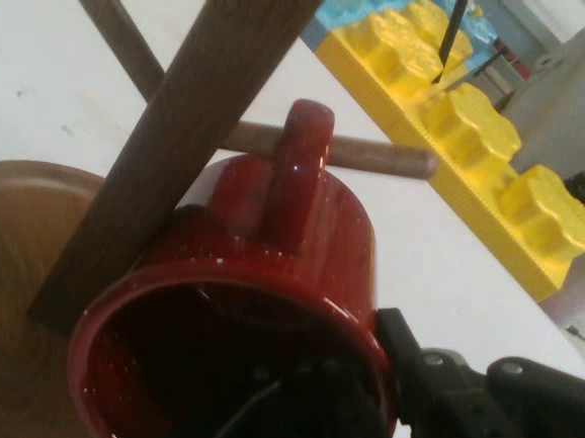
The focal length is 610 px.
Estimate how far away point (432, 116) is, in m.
0.801
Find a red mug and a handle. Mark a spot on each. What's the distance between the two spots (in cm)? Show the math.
Red mug: pixel (255, 278), depth ≈ 13.8 cm
Handle: pixel (303, 151), depth ≈ 15.0 cm
Offset in the image plane ≈ 3.3 cm
Depth offset = 15.0 - 13.8 = 1.2 cm
Distance = √(offset in the image plane² + depth offset²) = √(3.3² + 1.2²) = 3.5 cm
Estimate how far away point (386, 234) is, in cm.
45.8
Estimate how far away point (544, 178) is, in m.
0.816
